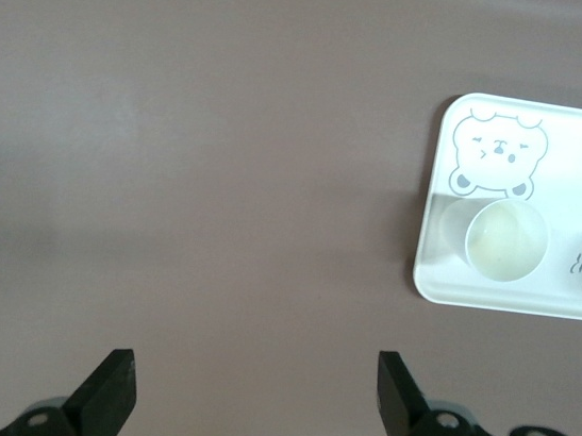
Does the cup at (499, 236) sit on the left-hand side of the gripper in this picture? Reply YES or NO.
NO.
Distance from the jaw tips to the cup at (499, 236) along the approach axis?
0.266 m from the fingertips.
